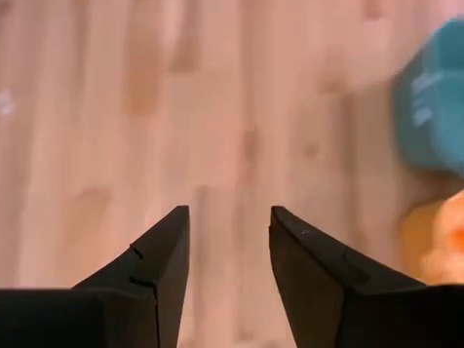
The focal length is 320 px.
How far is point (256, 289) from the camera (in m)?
0.321
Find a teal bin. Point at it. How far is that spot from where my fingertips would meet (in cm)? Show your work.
Where the fingertips would meet: at (236, 226), depth ≈ 10.9 cm
Teal bin: at (457, 81), depth ≈ 35.9 cm
Ahead = object depth − fingertip depth = 35.9 − 10.9 = 25.0 cm
Right of the fingertips ≈ 27.8 cm
Down from the fingertips ≈ -12.2 cm
Total distance = √(ahead² + right² + down²) = √(25.0² + 27.8² + (-12.2)²) = 39.3 cm
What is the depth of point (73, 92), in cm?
35.0
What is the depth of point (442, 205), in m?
0.264
